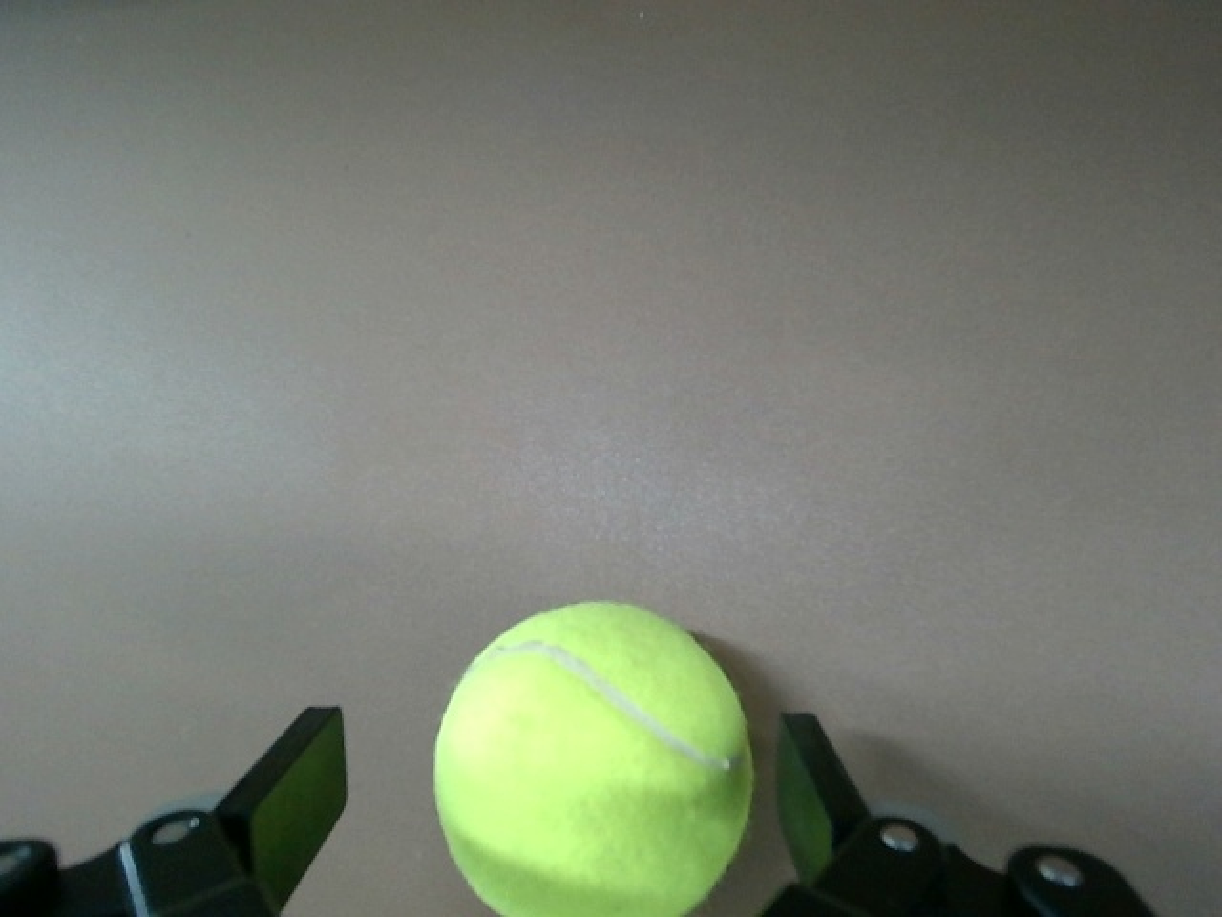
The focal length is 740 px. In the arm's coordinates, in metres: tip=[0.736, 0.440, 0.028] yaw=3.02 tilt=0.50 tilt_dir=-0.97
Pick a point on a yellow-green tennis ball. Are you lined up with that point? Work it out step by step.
Yellow-green tennis ball: at (592, 763)
Going straight down, the gripper lands at: (566, 730)
Offset right in the picture ≈ 0.013 m
Offset up in the picture ≈ -0.004 m
Picture right, in the arm's axes = (cos(yaw), sin(yaw)) = (cos(3.02), sin(3.02)) = (-0.993, 0.121)
Picture up, in the arm's axes = (-sin(yaw), cos(yaw)) = (-0.121, -0.993)
Move = offset right · picture right + offset up · picture up = 0.013 · (-0.993, 0.121) + (-0.004) · (-0.121, -0.993) = (-0.012, 0.006) m
Target = tip + move = (0.736, 0.440) + (-0.012, 0.006) = (0.724, 0.446) m
Length of the move = √((-0.012)² + 0.006²) = 0.013 m
Lined up (within 0.02 m)? 0.013 < 0.02, so yes
